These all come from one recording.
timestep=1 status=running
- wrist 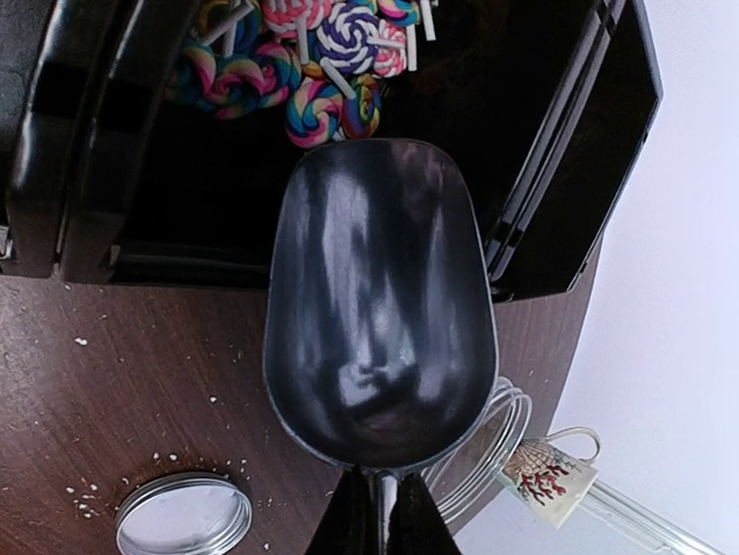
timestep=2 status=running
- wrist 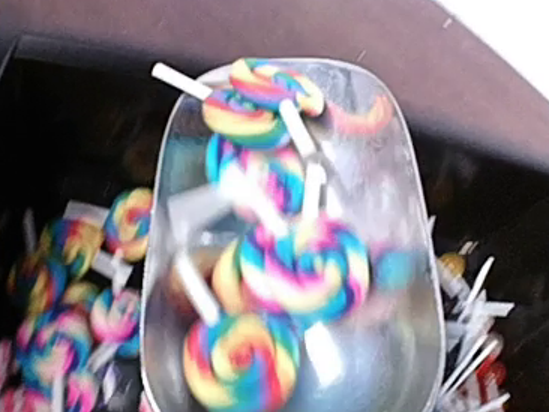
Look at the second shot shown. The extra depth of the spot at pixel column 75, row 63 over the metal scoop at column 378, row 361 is 51 mm.
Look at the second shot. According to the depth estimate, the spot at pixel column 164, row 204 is 109 mm from the camera.
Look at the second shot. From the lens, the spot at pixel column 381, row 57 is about 414 mm away.
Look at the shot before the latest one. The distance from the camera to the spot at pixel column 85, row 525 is 147 mm.
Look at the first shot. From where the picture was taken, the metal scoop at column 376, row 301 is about 102 mm away.
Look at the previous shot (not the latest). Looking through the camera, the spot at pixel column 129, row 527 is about 164 mm away.
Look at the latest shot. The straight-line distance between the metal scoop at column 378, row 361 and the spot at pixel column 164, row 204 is 56 mm.
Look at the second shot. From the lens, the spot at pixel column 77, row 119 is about 163 mm away.
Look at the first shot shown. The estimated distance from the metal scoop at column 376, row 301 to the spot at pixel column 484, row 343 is 30 mm.
